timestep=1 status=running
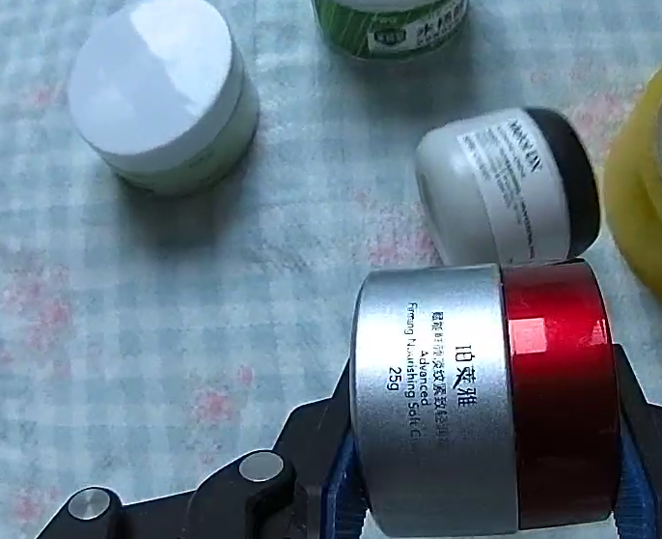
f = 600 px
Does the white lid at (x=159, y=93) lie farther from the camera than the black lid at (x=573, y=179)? Yes
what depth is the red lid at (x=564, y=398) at Roughly 85 millimeters.
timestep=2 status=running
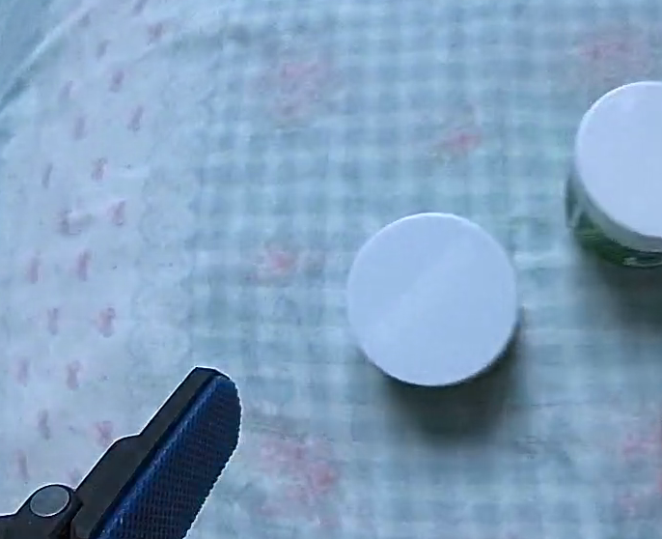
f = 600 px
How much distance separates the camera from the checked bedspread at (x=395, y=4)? 305 millimeters.
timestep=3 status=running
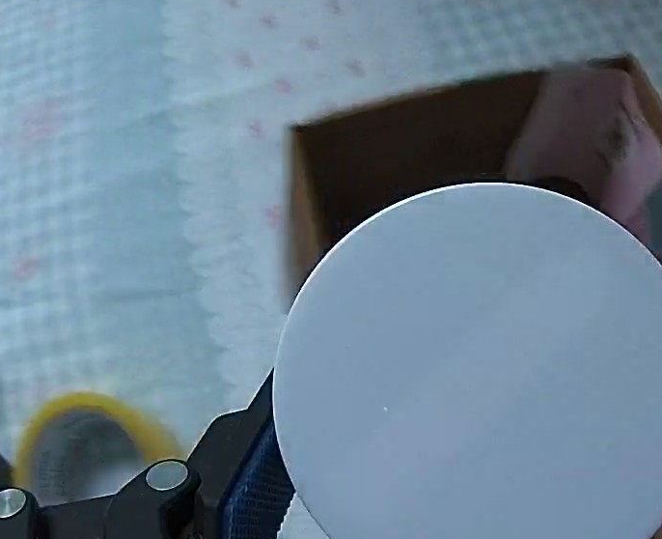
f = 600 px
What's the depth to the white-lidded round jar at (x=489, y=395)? Maybe 83 millimeters.
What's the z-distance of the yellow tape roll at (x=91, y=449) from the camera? 313 millimeters.
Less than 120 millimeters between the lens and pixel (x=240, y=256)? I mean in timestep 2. No
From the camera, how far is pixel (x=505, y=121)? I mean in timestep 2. 270 millimeters.
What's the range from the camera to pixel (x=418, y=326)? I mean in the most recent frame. 88 millimeters, roughly.
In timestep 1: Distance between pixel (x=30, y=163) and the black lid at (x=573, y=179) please Approximately 226 millimeters.
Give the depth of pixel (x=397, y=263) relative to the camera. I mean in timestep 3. Close to 90 millimeters.
